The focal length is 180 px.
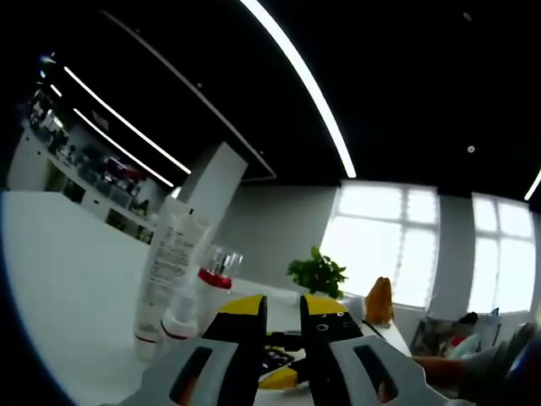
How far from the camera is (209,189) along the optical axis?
2.810 m

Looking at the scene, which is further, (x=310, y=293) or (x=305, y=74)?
(x=305, y=74)

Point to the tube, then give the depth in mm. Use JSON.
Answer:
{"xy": [173, 266], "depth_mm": 146}

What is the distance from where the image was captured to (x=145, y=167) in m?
3.633

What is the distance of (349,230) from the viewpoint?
8.356ft

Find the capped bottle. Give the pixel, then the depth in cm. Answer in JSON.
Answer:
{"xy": [216, 275], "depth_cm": 19.4}

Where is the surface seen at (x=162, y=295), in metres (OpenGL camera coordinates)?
(-0.112, -0.079, -0.132)

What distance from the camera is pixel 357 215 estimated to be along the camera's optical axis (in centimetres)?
259.0

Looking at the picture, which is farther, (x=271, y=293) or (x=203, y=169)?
(x=203, y=169)

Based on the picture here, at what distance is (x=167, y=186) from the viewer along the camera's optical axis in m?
4.295

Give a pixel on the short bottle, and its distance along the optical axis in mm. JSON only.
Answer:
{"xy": [188, 315], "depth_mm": 109}

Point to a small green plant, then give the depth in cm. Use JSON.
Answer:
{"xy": [317, 275], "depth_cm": 94.2}

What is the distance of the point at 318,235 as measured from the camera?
106.78 inches

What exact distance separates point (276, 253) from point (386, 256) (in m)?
1.708

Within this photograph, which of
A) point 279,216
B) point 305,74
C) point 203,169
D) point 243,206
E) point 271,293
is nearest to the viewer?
point 271,293

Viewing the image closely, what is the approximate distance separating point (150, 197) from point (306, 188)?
12.998 ft

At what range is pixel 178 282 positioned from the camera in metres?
0.148

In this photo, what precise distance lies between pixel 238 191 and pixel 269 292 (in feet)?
10.877

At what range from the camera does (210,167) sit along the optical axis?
9.099 feet

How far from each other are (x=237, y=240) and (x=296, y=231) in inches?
47.83

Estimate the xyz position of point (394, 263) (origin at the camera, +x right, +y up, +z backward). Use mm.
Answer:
(1530, -668, -1970)
